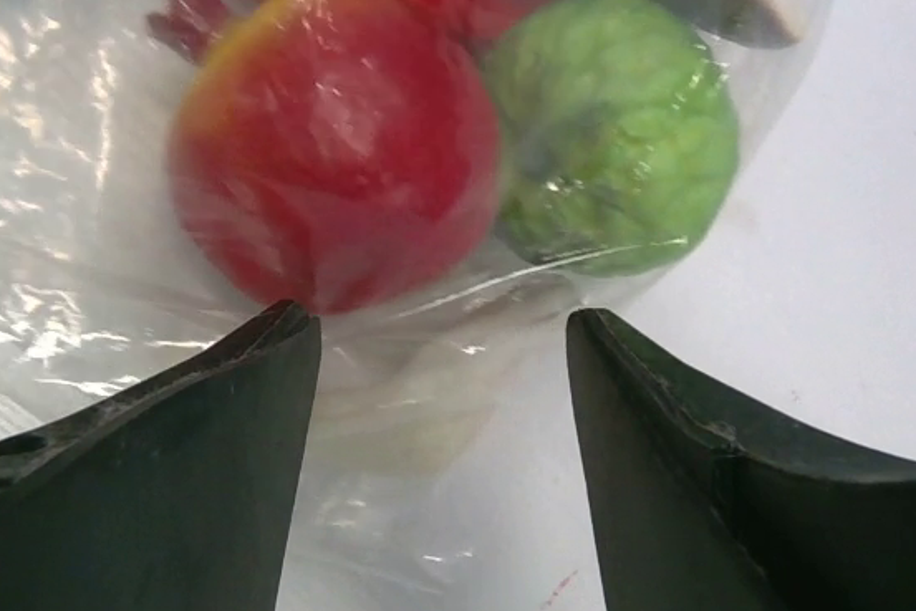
### If the bumpy green ball at <610, 128> should be pushed away from the red fruit at <328, 144>, do the fingers go on its left or right side in the camera image?
Left.

### Would the left arm have the shorter reach to the bumpy green ball at <610, 128>, if arms stood at the photo's left and right edges?
No.

